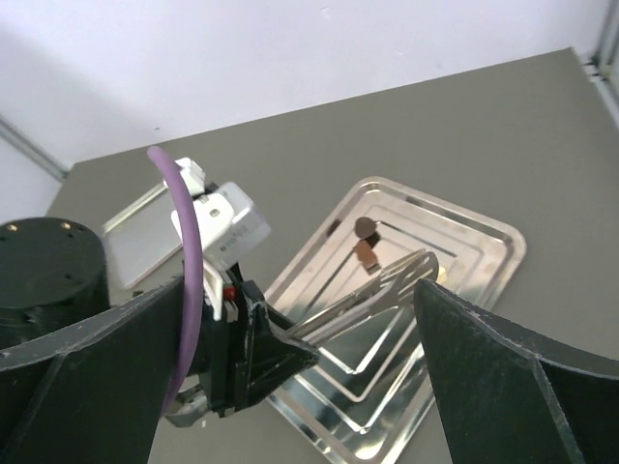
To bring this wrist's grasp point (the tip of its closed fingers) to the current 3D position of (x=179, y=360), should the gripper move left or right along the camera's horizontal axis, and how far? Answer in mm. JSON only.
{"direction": "left", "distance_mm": 43}

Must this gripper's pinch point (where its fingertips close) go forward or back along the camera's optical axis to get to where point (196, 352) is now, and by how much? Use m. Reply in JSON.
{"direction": "forward", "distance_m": 0.093}

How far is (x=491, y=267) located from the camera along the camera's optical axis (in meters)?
0.46

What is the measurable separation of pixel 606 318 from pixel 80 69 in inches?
36.63

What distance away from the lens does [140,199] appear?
0.77m

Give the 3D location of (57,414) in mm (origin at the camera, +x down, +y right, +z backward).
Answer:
(34, -48, -71)

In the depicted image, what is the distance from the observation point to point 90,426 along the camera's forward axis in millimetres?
82

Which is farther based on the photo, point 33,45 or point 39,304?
point 33,45

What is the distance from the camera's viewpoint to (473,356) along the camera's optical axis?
3.91 inches

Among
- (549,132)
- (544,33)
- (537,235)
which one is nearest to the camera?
(537,235)

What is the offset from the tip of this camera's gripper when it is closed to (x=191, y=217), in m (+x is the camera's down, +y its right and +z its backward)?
(-0.027, -0.042, 0.002)

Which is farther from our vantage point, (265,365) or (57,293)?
(265,365)

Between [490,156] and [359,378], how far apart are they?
1.212 feet

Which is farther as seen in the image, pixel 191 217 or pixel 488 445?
pixel 191 217

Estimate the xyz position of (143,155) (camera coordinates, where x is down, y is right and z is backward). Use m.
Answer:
(-0.186, -0.385, -0.876)

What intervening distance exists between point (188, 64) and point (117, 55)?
133 mm

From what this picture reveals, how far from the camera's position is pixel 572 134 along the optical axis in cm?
52.9

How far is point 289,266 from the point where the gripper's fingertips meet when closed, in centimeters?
40.6

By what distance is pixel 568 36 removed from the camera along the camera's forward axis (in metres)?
0.61

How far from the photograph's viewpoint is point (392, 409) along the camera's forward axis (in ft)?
1.35

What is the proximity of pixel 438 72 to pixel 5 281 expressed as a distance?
71.3cm

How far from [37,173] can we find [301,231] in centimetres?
76.1

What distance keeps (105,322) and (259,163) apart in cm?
64.1

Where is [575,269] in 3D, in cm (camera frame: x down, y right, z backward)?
(3.9, 30.5, -42.9)

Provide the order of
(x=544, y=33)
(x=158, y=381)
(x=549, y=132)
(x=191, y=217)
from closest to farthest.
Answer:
(x=158, y=381) → (x=191, y=217) → (x=549, y=132) → (x=544, y=33)

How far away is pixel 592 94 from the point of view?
55.4cm

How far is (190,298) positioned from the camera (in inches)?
5.41
